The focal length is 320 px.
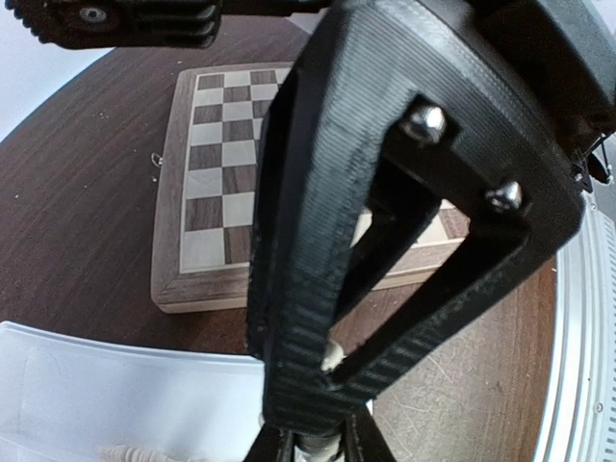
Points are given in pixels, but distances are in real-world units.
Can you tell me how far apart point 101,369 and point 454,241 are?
29.5cm

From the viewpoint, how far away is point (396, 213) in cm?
10.4

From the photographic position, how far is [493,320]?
9.75 inches

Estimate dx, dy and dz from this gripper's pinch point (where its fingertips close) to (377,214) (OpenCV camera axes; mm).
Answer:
(19, -62, 15)

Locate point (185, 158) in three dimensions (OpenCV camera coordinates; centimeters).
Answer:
(-11.6, -7.3, 26.5)

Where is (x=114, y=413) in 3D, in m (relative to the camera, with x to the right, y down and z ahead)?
(-0.142, 0.121, 0.175)

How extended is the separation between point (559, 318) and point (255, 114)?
0.367m

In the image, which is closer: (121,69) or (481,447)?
(481,447)

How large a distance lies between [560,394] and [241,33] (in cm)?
63.2

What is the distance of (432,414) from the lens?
205 millimetres

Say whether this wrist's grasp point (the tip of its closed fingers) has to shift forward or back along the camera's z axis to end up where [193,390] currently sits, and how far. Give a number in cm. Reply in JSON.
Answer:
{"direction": "forward", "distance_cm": 10.0}

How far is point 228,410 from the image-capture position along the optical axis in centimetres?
19.0

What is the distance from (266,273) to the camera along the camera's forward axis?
0.088 m

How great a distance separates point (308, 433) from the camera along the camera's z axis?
0.061m

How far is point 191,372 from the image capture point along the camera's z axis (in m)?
0.199

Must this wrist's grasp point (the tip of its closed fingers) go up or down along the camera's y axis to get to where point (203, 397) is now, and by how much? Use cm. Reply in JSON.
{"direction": "down", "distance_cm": 5.3}

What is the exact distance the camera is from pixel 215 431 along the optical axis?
0.596ft

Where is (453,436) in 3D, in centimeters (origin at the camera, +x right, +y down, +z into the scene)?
(10.2, 14.6, 19.7)

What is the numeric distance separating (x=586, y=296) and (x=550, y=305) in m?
0.066

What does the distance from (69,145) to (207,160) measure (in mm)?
199

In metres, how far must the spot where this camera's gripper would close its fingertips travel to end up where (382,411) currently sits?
0.138

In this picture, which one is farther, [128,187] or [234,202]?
[128,187]

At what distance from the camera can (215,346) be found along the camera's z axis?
0.215 metres

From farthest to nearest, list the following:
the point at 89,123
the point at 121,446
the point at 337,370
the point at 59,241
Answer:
the point at 89,123 > the point at 59,241 > the point at 121,446 > the point at 337,370

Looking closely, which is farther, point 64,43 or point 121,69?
point 121,69

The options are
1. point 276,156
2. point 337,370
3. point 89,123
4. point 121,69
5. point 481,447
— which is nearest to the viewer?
point 337,370

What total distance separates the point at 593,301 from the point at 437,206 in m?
0.320
